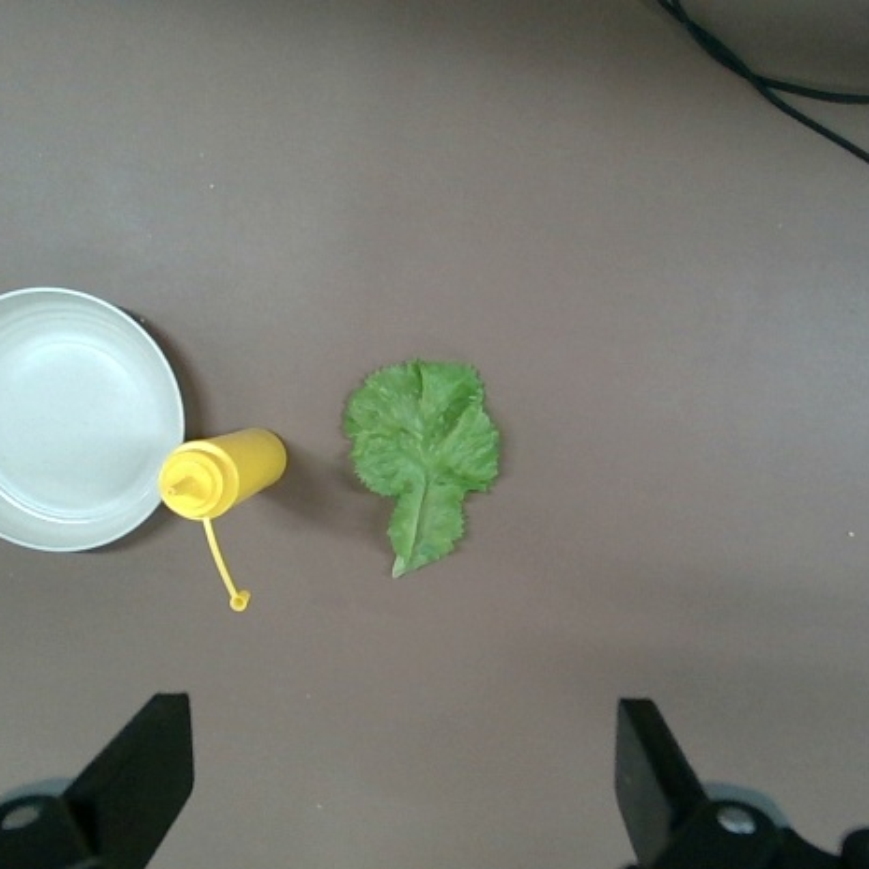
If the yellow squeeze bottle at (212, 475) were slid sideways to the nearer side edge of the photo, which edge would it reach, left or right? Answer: left
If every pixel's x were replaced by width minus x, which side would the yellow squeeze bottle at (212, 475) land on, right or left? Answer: right
